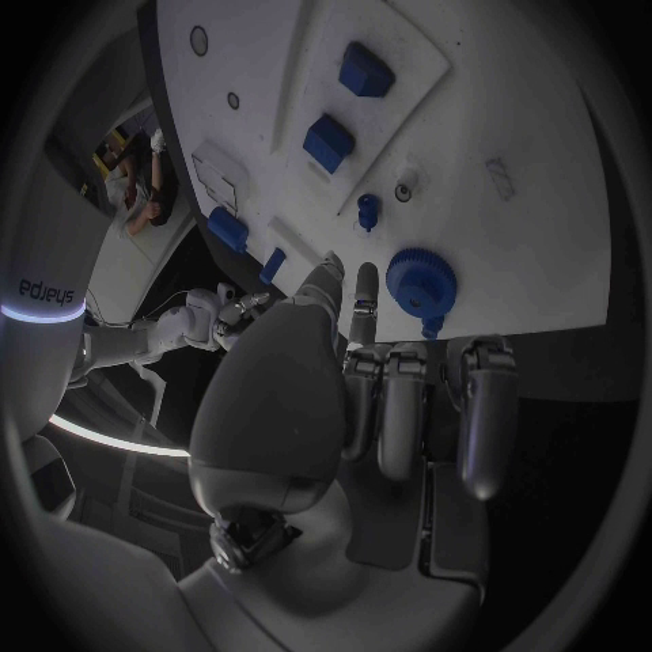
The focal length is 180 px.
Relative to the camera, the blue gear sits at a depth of 12.5 cm.
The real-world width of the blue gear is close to 5.9 cm.
